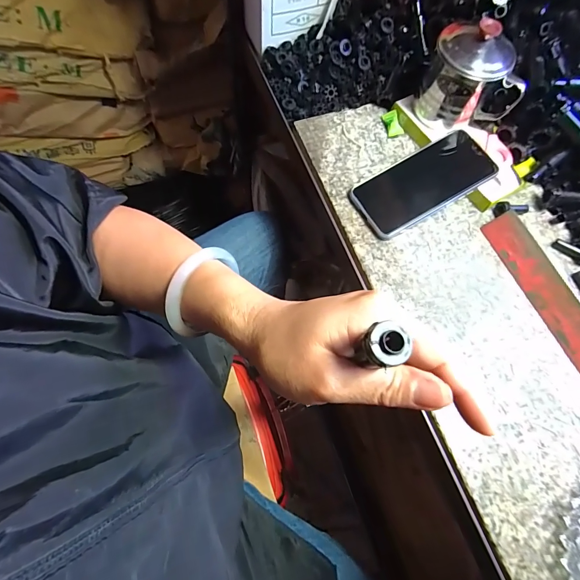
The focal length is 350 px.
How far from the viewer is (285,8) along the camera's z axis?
456mm

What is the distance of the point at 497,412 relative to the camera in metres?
0.325

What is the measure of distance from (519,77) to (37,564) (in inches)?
22.12

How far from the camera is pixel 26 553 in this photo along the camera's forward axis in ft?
0.524

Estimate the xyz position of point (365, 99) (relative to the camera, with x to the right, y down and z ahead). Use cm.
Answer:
(10.3, -25.9, 47.3)

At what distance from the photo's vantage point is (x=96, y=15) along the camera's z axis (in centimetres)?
81.5

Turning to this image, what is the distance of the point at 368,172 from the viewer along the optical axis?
1.398ft

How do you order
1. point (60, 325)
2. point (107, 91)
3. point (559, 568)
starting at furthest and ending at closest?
point (107, 91) → point (559, 568) → point (60, 325)

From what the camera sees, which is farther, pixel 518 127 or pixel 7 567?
pixel 518 127

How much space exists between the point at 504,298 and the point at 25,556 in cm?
42.6

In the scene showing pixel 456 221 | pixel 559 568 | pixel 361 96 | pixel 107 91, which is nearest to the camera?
pixel 559 568

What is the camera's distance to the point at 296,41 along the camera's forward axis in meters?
0.490

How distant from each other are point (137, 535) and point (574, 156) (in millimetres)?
551

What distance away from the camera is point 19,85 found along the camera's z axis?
0.924 meters

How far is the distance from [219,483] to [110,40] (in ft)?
3.325

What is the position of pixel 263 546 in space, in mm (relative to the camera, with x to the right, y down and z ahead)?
(-31, 311, 419)

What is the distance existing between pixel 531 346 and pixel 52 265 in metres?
0.425

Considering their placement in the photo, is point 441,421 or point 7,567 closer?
point 7,567

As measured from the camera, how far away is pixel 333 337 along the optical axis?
16.4cm

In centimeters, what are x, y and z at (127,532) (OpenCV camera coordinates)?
(-10.3, 15.5, 22.1)

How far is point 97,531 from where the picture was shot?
0.200 m

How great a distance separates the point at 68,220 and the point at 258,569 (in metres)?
0.426

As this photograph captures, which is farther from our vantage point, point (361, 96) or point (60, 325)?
point (361, 96)
